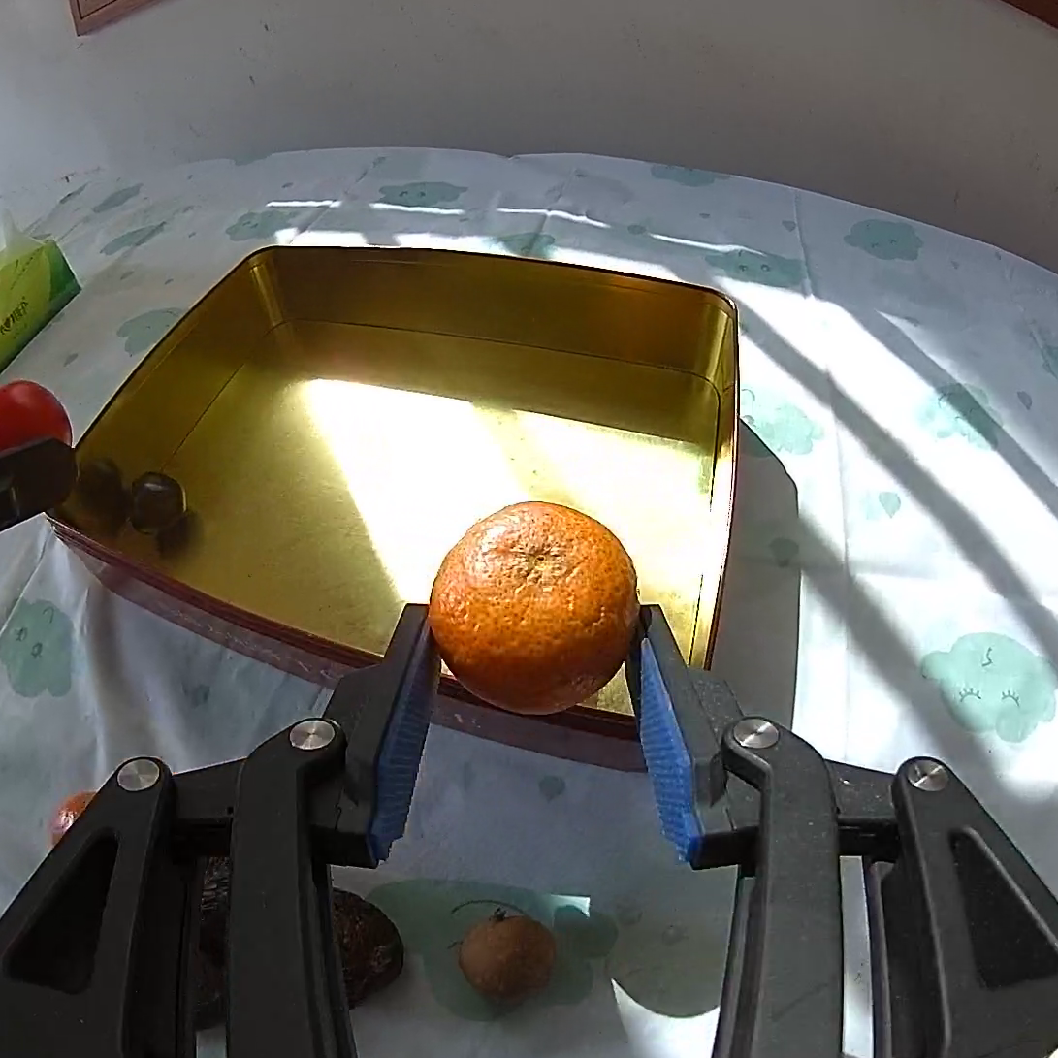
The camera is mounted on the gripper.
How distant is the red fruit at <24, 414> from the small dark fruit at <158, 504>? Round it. 10 centimeters.
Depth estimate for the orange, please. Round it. 10 centimeters.
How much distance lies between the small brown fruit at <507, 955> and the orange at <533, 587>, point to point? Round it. 10 centimeters.
